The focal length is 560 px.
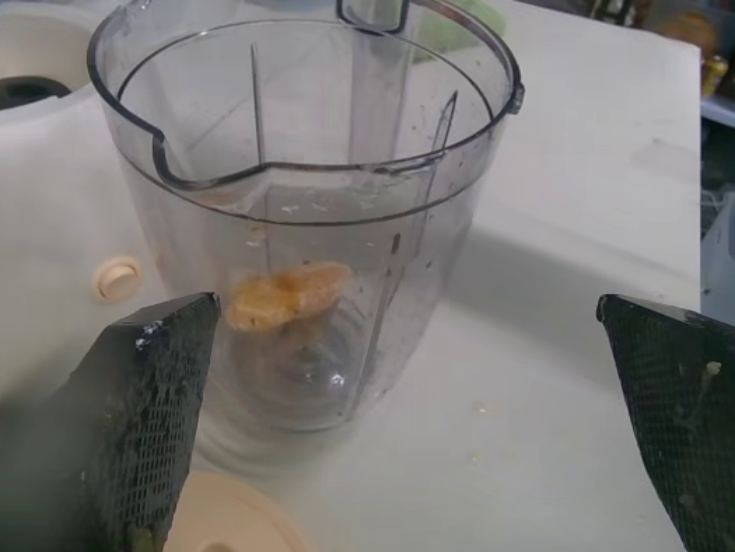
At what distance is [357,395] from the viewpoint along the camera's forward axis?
0.256m

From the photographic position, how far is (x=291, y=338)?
188 millimetres

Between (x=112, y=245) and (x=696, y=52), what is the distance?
27.58 inches

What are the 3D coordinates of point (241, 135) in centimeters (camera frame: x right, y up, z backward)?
(-5.6, 6.2, -23.9)

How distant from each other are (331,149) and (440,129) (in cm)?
6.0

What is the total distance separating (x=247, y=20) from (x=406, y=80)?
6.6cm

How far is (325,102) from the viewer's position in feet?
0.780

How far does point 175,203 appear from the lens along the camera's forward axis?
0.135 m

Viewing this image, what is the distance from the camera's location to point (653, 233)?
402 mm

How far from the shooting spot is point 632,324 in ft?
0.295

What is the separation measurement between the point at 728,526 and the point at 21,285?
0.227 meters

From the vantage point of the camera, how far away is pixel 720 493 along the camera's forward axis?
0.227ft

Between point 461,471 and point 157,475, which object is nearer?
point 157,475

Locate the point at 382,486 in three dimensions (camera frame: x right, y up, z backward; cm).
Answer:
(0.7, -9.6, -25.3)

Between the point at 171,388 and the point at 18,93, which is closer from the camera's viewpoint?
the point at 171,388

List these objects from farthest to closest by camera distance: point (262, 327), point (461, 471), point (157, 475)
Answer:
point (461, 471) > point (262, 327) > point (157, 475)

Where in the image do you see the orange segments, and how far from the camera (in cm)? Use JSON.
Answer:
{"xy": [286, 294], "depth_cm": 16.4}

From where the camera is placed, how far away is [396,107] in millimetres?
229
